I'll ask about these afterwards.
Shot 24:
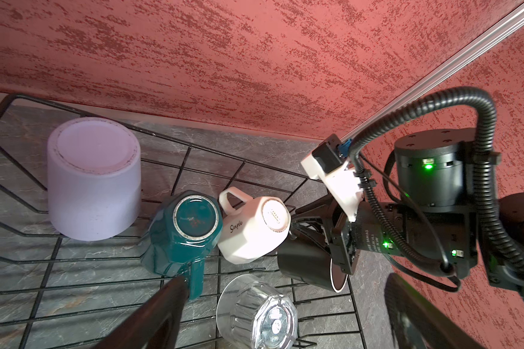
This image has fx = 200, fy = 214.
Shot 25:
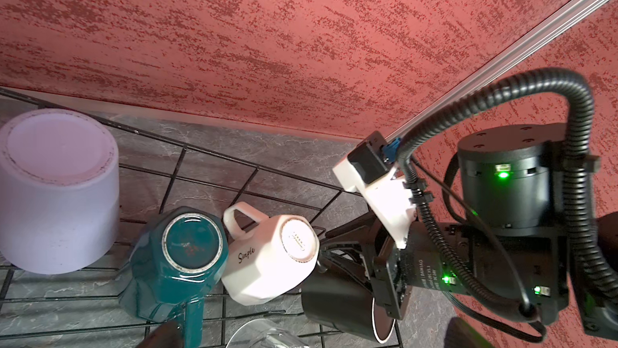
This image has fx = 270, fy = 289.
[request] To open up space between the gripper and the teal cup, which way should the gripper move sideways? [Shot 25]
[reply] Right
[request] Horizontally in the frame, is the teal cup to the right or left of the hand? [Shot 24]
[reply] Left
